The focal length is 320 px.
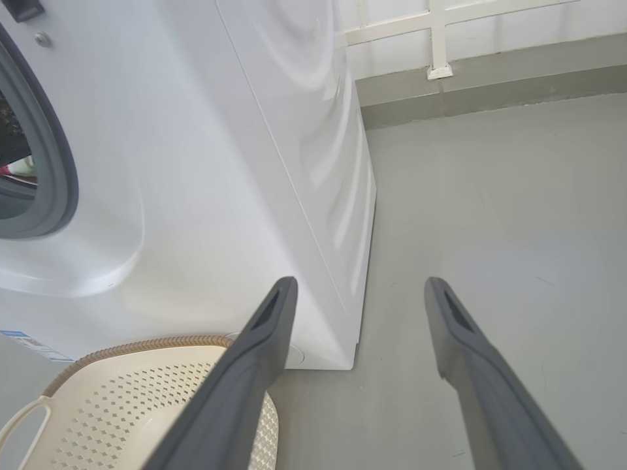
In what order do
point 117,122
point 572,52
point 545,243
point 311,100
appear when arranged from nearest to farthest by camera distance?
point 117,122, point 311,100, point 545,243, point 572,52

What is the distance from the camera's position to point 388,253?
1.822 feet

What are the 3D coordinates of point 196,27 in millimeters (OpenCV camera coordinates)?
(-61, -108, 171)

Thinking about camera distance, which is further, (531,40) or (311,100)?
(531,40)

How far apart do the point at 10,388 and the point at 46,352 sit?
0.519 ft

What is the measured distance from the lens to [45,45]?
196mm

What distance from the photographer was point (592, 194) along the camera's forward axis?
0.497 meters

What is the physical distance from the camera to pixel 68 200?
297 mm

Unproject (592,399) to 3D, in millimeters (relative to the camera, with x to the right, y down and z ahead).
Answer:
(301, 180, 307)

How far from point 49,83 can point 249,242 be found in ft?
0.536

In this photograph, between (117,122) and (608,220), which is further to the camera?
(608,220)

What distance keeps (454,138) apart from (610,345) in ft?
1.812

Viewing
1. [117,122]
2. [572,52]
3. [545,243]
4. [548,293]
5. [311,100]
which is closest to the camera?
[117,122]

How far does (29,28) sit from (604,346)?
0.586 m

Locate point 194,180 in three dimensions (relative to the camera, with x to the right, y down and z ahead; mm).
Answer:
(-79, -37, 224)

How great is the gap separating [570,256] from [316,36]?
0.462 metres

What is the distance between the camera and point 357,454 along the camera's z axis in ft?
1.166

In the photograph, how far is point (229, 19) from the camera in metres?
0.197

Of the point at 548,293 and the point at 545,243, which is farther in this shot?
the point at 545,243

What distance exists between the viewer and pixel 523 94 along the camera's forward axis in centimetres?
73.7

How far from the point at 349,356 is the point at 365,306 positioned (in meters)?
0.111

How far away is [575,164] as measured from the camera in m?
0.561

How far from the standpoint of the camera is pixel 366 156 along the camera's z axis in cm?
58.0
